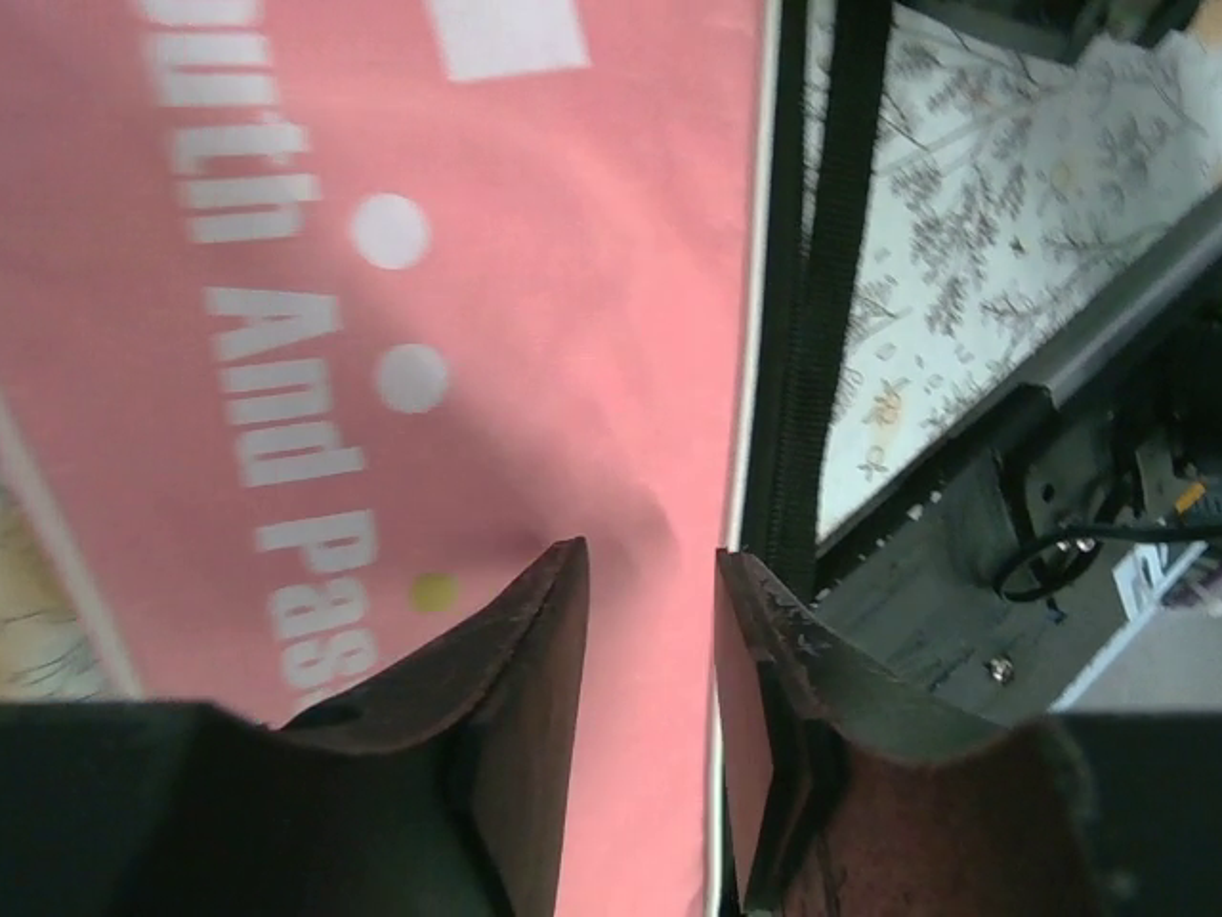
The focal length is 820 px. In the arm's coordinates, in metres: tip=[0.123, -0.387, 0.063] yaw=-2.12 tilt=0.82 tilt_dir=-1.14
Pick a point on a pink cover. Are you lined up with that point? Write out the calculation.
Pink cover: pixel (316, 247)
Going straight down, the gripper lands at: (551, 513)
Offset right in the picture: about -0.045 m
Offset up in the picture: about 0.057 m
Picture right, in the arm's axes = (cos(yaw), sin(yaw)) = (cos(-2.12), sin(-2.12)) = (-0.522, -0.853)
Picture up, in the arm's axes = (-sin(yaw), cos(yaw)) = (0.853, -0.522)
Move = offset right * picture right + offset up * picture up = -0.045 * (-0.522, -0.853) + 0.057 * (0.853, -0.522) = (0.072, 0.009) m
Goal = tip + move = (0.123, -0.387) + (0.072, 0.009) = (0.195, -0.378) m
Length of the move = sqrt(0.072^2 + 0.009^2) = 0.073 m
Lined up (within 0.02 m)? 0.073 >= 0.02, so no
